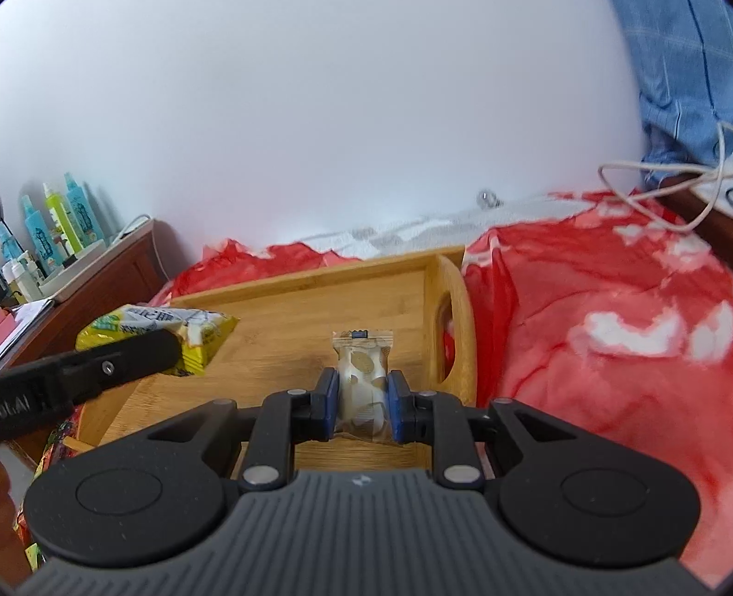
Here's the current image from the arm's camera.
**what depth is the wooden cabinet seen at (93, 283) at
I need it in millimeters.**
~453 millimeters

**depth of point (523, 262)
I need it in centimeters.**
~31.7 centimeters

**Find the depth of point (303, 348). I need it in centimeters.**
~28.8 centimeters

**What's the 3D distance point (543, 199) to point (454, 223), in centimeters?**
~16.9 centimeters

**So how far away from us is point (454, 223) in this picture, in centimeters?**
~47.6 centimeters

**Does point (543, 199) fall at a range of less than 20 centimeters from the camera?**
No

